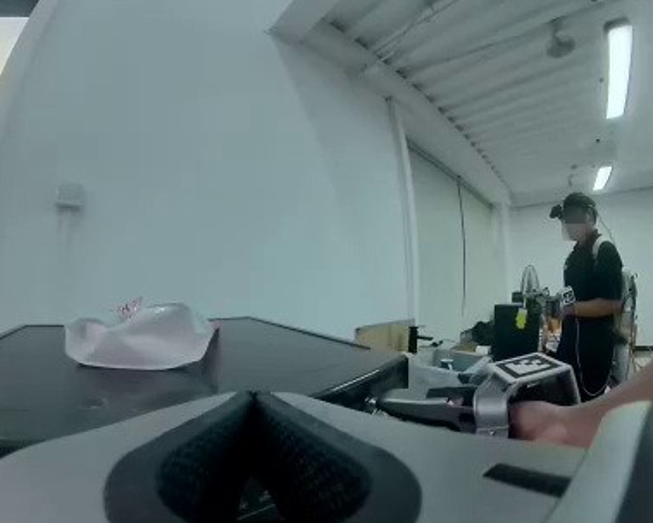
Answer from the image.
Given point (309, 289) and the white crumpled bag at (142, 336), return the one farther from the camera.
=> Point (309, 289).
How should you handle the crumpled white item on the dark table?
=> Pinch it gently
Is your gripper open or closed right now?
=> Your gripper looks closed, with its two dark fingers meeting at the tips.
Point (276, 288) is less than 0.5 m from camera, true? True or false?
=> False.
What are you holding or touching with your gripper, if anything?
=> Nothing visible
